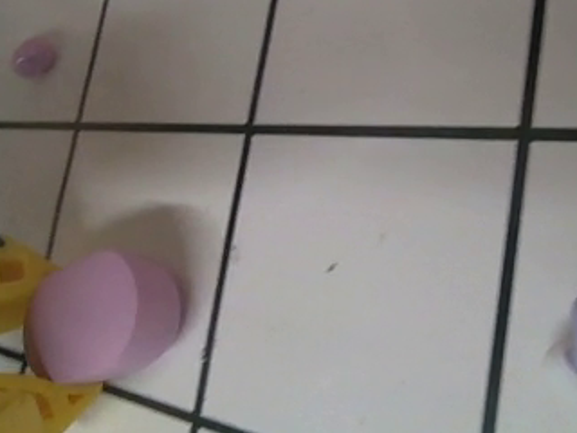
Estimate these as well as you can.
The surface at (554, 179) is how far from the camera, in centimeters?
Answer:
18
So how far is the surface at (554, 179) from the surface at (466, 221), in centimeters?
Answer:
3
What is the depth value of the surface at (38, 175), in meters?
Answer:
0.32
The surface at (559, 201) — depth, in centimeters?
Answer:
18
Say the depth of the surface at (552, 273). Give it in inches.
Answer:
7
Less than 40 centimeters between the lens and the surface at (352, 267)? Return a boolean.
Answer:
True
